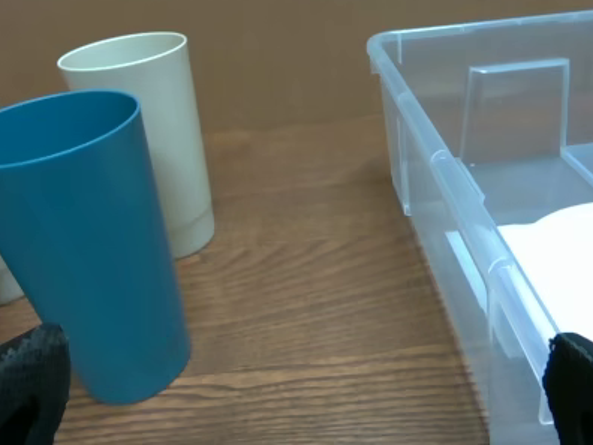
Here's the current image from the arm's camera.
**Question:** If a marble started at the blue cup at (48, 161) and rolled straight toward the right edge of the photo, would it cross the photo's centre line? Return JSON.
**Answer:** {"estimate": "yes"}

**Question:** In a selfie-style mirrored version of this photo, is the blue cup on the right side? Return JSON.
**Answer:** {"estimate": "yes"}

